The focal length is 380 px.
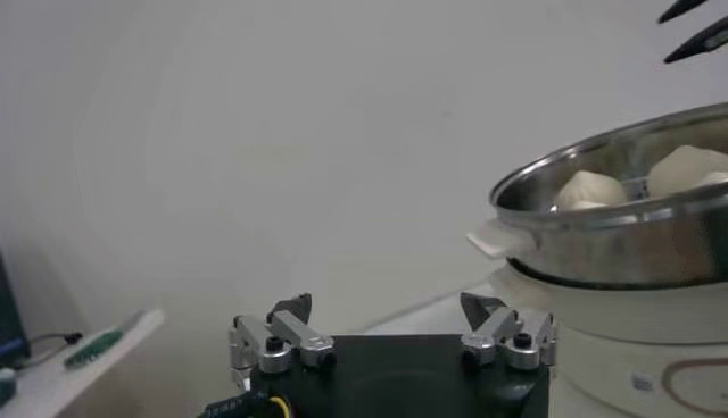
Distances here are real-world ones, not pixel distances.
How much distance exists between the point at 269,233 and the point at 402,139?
0.308 meters

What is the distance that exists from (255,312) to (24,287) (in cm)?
46.5

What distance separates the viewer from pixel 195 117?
0.679 metres

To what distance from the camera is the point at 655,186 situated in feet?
1.369

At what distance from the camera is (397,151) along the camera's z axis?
688mm

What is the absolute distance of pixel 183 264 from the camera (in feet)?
2.412

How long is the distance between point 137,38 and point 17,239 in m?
0.459

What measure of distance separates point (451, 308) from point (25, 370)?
0.696m

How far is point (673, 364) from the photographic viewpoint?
1.006 ft

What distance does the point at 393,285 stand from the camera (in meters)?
0.739

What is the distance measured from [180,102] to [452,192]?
522 millimetres

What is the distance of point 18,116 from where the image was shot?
0.677 m

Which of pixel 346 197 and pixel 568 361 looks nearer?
pixel 568 361

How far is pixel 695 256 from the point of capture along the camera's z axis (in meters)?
0.271

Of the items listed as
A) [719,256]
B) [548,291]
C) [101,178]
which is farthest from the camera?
[101,178]

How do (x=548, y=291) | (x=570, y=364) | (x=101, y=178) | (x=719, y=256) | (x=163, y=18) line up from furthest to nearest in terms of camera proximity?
(x=101, y=178), (x=163, y=18), (x=570, y=364), (x=548, y=291), (x=719, y=256)

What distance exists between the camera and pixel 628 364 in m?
0.331

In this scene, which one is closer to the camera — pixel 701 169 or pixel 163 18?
pixel 701 169

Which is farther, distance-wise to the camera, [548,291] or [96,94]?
[96,94]

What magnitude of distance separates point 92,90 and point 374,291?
63.6 cm

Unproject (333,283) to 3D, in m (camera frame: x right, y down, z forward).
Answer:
(-0.060, 0.134, 0.740)

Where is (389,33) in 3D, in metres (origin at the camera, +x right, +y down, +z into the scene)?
(0.044, -0.315, 0.649)

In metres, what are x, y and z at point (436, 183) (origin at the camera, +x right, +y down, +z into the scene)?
(0.134, -0.059, 0.698)
